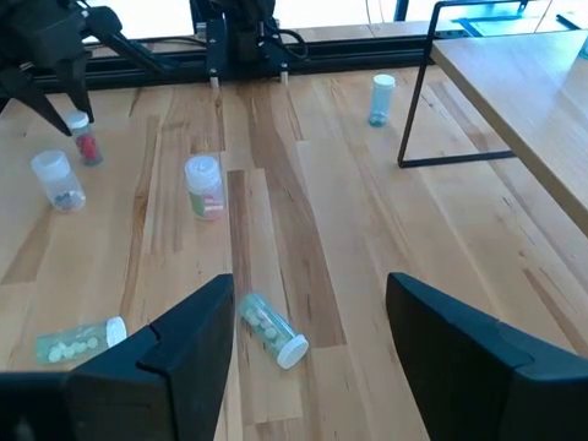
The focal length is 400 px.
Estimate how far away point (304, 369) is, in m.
0.30
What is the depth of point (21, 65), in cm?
36.4
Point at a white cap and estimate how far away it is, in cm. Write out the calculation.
Pixel: (292, 353)
Edges: (279, 365), (305, 339)
Size in pixels = sqrt((305 - 279)^2 + (365 - 339)^2) = 37 px
Real size ≈ 2.7 cm
Depth = focal length * real size / size in pixels = 400 * 2.7 / 37 = 29.2 cm
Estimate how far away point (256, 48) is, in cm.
59.4
